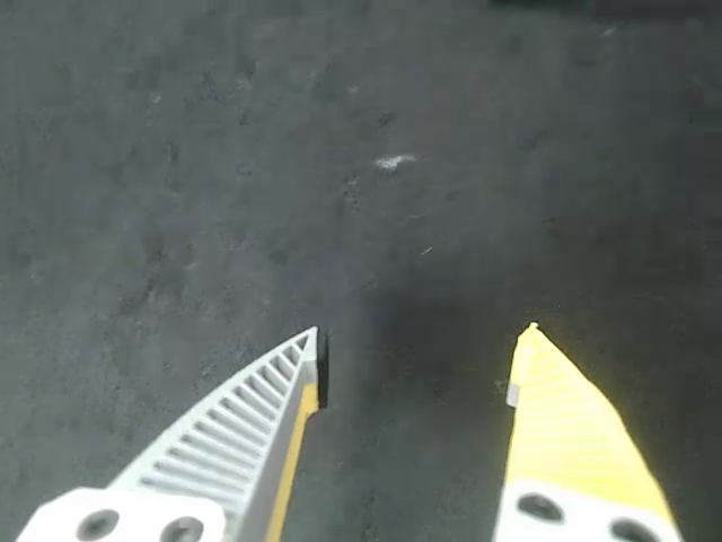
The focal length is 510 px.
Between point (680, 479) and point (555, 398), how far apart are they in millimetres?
73

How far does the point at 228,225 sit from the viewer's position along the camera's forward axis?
0.490 feet

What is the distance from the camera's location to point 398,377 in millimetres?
147

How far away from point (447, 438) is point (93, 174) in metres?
0.129

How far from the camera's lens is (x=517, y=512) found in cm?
7.2

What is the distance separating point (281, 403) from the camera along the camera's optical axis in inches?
3.95

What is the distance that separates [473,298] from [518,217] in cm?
2.6

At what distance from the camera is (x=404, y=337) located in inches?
5.77

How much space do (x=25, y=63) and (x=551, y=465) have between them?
173mm

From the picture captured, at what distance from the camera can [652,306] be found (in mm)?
141

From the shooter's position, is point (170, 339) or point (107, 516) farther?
point (170, 339)

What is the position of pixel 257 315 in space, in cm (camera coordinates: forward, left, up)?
(15.0, 2.7, -1.5)

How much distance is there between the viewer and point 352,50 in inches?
5.65

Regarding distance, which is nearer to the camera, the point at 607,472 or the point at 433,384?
the point at 607,472

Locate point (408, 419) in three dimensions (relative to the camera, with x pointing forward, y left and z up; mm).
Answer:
(147, -17, -44)

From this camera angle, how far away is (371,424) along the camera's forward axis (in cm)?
14.8

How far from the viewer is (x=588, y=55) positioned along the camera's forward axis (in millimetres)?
139

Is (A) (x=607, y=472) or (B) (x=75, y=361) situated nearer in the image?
(A) (x=607, y=472)

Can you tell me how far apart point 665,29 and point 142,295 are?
0.536 ft

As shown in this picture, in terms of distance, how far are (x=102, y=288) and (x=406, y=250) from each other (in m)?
0.091

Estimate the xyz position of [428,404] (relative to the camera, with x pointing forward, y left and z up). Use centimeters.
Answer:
(14.7, -2.3, -4.0)
